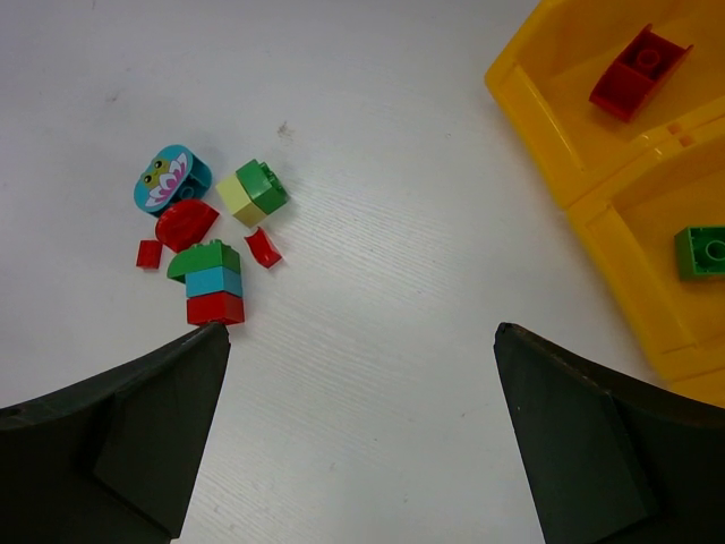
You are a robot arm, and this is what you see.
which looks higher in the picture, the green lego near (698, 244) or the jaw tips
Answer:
the green lego near (698, 244)
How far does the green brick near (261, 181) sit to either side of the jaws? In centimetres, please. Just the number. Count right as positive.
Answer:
-7.6
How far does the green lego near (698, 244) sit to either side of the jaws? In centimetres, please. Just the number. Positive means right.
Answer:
21.5
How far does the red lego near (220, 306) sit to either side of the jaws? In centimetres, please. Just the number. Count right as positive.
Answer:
-10.2
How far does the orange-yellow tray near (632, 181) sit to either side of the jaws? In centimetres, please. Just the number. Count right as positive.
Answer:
15.7
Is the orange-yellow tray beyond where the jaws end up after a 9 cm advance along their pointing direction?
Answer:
yes
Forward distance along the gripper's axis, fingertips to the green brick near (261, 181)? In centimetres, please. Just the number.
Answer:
19.4
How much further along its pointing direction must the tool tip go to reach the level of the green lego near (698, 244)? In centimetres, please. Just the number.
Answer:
11.5
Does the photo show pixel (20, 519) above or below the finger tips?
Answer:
below
